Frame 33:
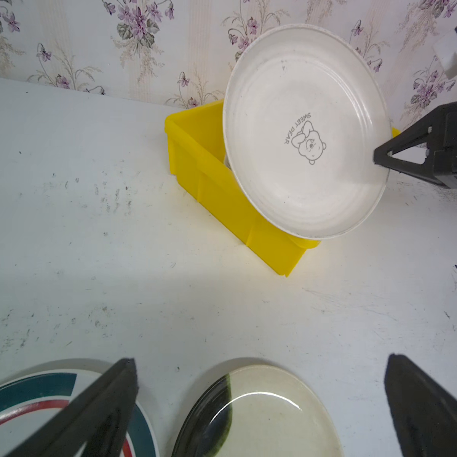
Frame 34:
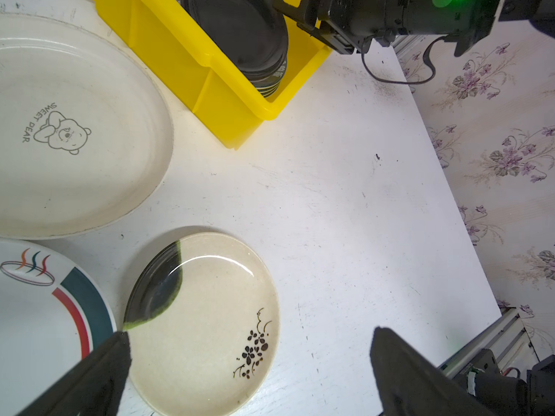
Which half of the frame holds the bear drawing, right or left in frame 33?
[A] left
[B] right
B
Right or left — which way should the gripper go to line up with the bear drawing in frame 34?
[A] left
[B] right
A
